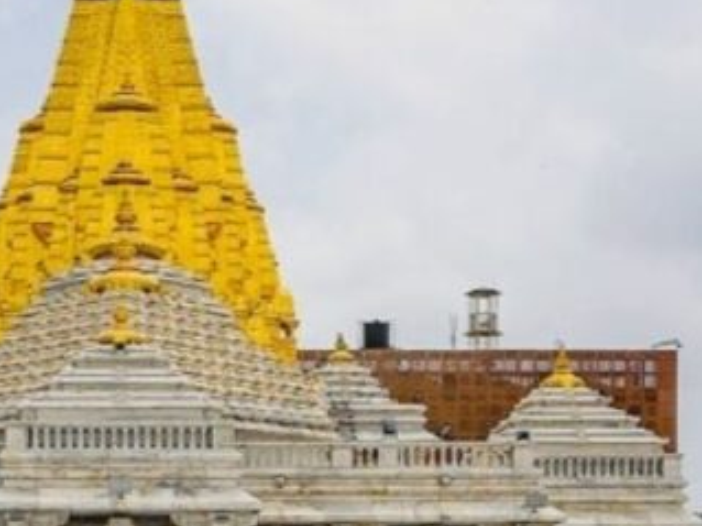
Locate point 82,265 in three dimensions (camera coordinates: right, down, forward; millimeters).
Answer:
(-6256, 51, 63944)

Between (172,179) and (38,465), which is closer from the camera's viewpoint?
(38,465)

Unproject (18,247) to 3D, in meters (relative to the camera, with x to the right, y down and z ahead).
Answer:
(-8.92, -0.41, 73.64)

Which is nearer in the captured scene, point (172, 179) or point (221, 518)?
point (221, 518)

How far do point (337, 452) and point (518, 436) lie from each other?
7.79 metres

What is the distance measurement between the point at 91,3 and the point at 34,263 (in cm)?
848

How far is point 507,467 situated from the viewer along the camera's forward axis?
57087 millimetres

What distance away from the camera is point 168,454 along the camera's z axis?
174 feet

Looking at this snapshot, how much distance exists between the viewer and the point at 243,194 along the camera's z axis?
76.8 metres

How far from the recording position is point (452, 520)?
2202 inches

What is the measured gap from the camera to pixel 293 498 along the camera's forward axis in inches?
2214

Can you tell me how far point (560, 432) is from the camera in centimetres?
6644

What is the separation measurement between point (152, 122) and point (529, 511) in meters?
19.6

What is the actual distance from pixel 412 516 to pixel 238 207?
2105 cm

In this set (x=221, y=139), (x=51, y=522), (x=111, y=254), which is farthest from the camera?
(x=221, y=139)

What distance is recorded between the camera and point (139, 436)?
53398 millimetres

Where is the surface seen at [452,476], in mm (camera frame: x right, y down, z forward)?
(2080, 4391, 56625)

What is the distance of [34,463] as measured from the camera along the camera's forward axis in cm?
5254

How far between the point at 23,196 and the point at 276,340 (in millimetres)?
7937

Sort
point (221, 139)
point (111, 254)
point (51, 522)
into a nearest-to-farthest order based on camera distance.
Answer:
point (51, 522) → point (111, 254) → point (221, 139)

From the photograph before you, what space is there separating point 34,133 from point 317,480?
23.4 m

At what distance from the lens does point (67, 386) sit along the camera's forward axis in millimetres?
54177

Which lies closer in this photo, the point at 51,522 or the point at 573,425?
the point at 51,522
